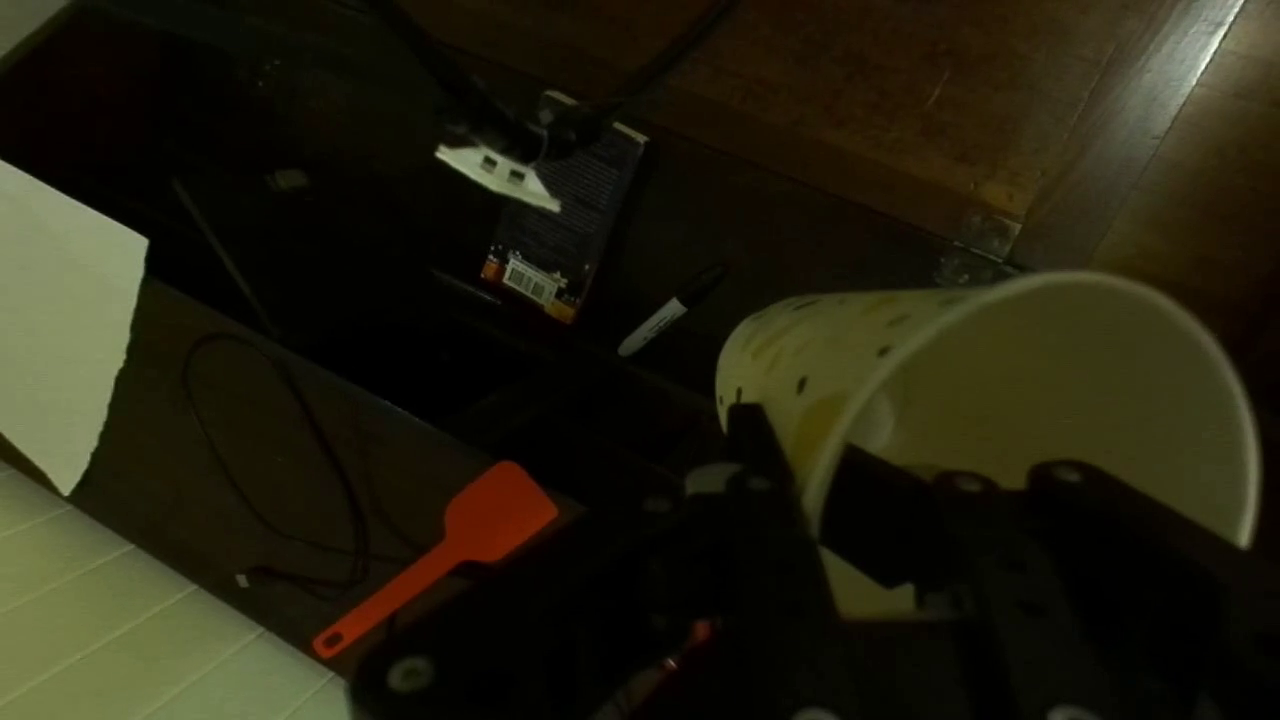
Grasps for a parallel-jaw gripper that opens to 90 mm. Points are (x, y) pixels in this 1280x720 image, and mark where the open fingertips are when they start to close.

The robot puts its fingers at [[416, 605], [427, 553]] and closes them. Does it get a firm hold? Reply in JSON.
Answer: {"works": false, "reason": "too_narrow"}

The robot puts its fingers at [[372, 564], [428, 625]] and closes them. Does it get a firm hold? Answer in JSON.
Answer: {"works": true}

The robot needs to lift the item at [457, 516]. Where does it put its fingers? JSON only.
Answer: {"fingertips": [[364, 574], [434, 617]]}

